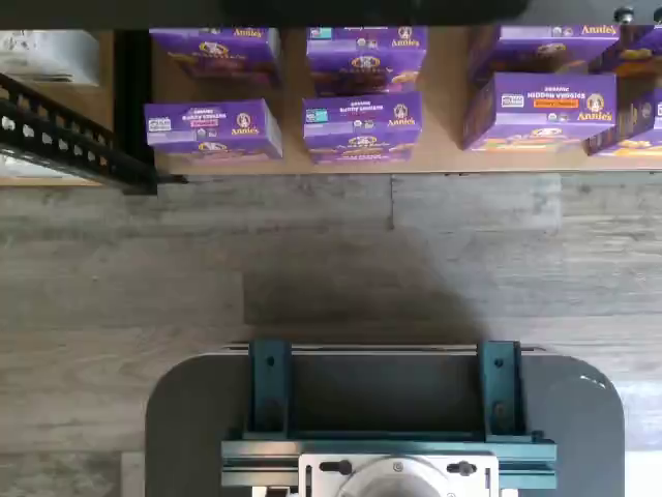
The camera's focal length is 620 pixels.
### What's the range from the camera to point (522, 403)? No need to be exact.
62 cm.

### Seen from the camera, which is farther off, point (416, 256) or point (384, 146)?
It would be point (416, 256).

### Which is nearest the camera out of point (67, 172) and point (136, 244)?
Point (67, 172) is closer.

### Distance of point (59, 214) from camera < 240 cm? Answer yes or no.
Yes

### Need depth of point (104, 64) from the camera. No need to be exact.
The camera is 91 cm from point (104, 64).

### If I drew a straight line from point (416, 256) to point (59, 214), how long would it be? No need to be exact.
Roughly 58 cm.

